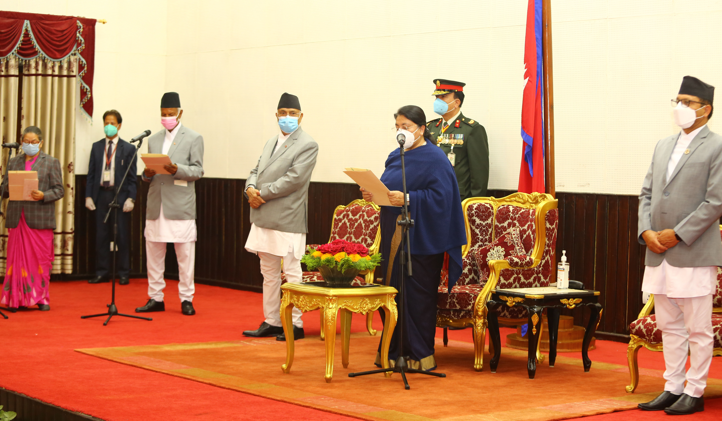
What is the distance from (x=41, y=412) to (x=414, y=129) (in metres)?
2.52

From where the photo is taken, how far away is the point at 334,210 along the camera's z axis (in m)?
8.38

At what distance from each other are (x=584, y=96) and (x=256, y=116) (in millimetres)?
3917

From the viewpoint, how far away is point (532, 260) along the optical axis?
5.58m

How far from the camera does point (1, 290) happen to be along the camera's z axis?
8.45 m

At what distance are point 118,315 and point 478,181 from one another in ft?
10.5

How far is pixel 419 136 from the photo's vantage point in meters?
5.02

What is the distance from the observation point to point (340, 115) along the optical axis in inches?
331

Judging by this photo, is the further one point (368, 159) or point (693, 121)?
point (368, 159)

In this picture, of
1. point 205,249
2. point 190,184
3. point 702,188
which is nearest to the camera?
point 702,188

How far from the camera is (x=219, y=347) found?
5828 mm

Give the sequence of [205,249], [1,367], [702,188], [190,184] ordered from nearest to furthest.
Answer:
1. [702,188]
2. [1,367]
3. [190,184]
4. [205,249]

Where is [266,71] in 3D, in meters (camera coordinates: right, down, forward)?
(-1.03, -1.51, 9.16)

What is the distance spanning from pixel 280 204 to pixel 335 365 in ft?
4.57

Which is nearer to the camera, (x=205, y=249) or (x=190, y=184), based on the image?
(x=190, y=184)

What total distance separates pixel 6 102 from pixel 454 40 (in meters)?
4.91

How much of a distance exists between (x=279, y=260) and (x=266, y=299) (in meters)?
0.32

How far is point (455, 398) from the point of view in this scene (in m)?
4.41

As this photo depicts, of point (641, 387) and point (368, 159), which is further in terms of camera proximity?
point (368, 159)

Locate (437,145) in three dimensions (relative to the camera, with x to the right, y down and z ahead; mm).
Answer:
(522, -446, 5793)

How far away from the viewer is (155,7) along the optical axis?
10109 mm

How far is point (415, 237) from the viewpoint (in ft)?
16.3

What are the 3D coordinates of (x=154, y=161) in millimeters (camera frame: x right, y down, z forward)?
(-1694, -402, 6953)
